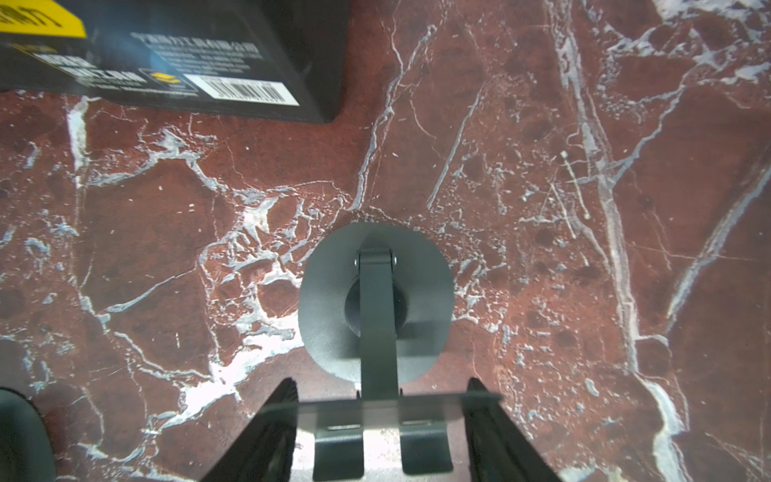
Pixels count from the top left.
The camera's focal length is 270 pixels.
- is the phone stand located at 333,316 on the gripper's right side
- No.
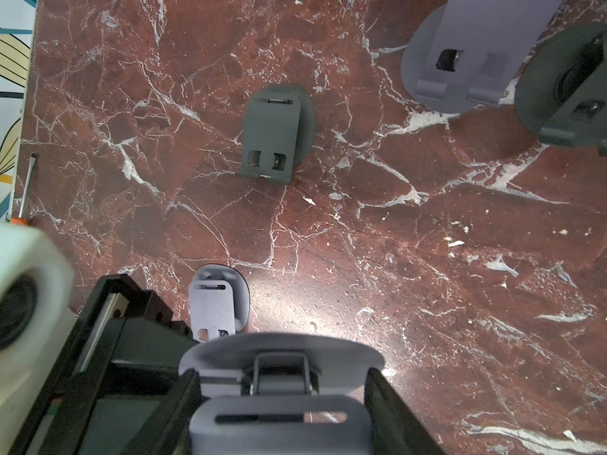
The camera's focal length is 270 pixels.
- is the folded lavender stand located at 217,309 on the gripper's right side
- No.
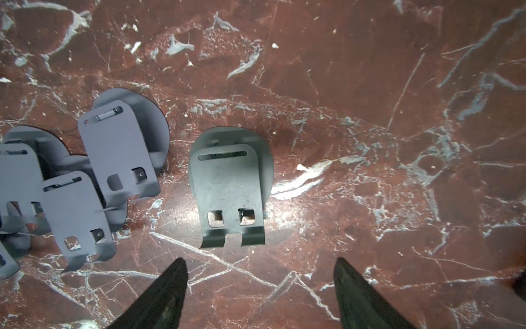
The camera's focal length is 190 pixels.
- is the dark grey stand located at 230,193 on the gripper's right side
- No.
